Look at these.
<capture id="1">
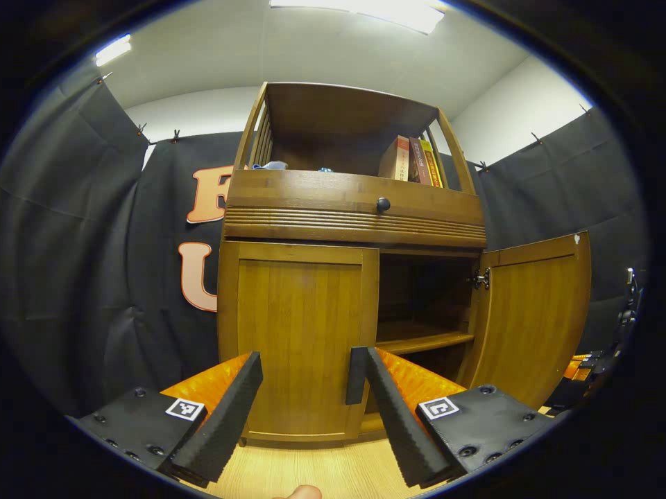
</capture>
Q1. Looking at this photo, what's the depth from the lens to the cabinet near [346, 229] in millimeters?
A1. 398 millimetres

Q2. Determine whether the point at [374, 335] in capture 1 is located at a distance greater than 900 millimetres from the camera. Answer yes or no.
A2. no

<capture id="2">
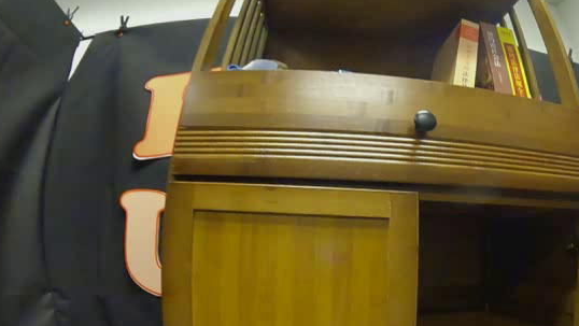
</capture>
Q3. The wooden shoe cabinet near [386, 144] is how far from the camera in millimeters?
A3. 381 millimetres

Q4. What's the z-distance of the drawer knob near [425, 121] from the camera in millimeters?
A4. 363 millimetres

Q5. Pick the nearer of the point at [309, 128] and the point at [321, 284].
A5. the point at [321, 284]

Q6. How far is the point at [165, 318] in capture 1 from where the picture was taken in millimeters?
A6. 753 millimetres

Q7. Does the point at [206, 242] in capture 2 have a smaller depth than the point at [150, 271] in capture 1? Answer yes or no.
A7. yes

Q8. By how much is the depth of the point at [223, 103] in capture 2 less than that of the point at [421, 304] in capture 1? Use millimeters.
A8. 277 millimetres

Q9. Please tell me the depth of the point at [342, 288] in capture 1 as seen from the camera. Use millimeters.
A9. 381 millimetres

